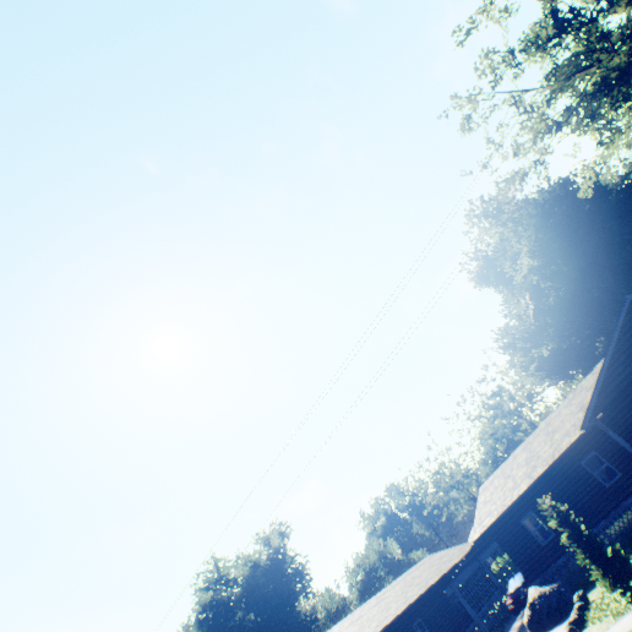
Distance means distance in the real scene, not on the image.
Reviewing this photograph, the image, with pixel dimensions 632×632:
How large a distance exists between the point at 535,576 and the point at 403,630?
9.43 meters

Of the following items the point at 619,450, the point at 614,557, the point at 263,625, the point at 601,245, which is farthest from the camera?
the point at 263,625

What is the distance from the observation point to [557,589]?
17388mm

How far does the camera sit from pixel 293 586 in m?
73.2

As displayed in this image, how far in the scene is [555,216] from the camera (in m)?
42.0

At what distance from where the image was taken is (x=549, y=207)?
3901cm

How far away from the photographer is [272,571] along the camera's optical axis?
72270 mm

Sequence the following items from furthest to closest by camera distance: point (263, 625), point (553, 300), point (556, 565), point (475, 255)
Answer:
point (263, 625)
point (475, 255)
point (553, 300)
point (556, 565)

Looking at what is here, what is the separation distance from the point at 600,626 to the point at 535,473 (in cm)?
946

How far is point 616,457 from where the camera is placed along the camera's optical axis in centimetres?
1963

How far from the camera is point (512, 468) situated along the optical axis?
25.3 m

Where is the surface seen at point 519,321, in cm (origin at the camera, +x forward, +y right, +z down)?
(3893, 2122, 54)

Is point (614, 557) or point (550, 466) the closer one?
point (614, 557)

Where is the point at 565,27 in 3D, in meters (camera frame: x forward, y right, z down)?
(15.11, 10.19, -11.72)

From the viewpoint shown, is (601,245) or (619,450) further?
(601,245)

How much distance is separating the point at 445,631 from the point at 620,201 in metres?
43.5

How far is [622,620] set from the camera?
11.2m

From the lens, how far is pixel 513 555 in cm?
2239

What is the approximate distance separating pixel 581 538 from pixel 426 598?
1923 centimetres

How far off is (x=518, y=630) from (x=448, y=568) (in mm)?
9072

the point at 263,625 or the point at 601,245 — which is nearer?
the point at 601,245

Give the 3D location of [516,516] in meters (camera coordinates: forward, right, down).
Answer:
(22.54, 12.02, 11.89)

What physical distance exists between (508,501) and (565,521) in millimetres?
8936
